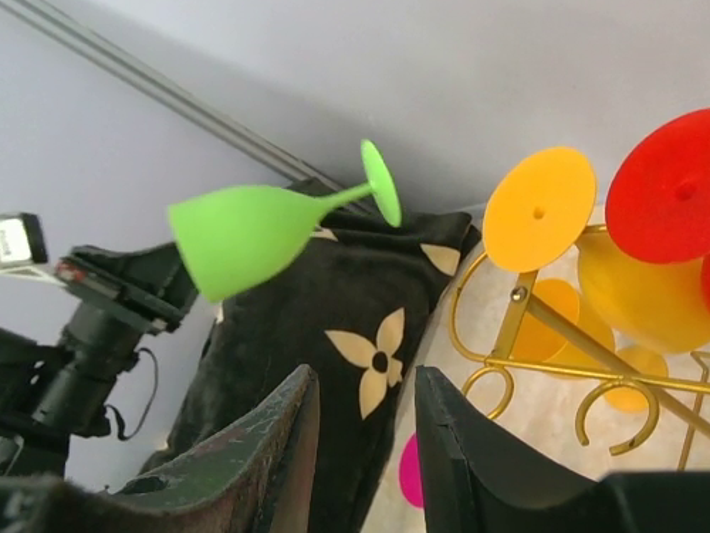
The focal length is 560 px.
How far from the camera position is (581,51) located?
1.714ft

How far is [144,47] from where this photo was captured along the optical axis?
32.85 inches

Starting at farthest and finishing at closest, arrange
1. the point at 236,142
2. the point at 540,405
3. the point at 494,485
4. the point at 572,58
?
the point at 236,142, the point at 540,405, the point at 572,58, the point at 494,485

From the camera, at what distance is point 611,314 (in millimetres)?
350

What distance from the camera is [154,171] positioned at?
903 mm

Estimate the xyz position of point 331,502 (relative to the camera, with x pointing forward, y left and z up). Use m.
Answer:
(0.780, 0.033, -0.338)

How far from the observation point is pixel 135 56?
866 mm

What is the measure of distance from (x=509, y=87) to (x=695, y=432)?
39.8cm

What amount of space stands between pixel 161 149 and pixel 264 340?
359mm

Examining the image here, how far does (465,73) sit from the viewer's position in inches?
24.35

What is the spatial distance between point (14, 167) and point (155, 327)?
519 millimetres

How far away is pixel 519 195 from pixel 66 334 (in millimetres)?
362

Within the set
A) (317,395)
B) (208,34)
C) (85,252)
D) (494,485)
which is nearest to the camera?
(494,485)

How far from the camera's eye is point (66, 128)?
84.0 cm

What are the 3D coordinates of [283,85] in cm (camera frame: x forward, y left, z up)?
(78.8, 9.8, 24.8)

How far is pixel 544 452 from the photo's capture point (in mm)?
615

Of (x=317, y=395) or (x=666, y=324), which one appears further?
(x=666, y=324)

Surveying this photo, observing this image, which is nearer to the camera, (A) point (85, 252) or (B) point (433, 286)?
(A) point (85, 252)

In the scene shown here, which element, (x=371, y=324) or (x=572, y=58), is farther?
(x=371, y=324)

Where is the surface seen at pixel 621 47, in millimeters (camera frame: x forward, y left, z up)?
(498, -240, 197)

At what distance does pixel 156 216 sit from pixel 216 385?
11.57 inches

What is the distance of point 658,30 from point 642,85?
72 mm

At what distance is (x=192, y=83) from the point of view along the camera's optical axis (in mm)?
881
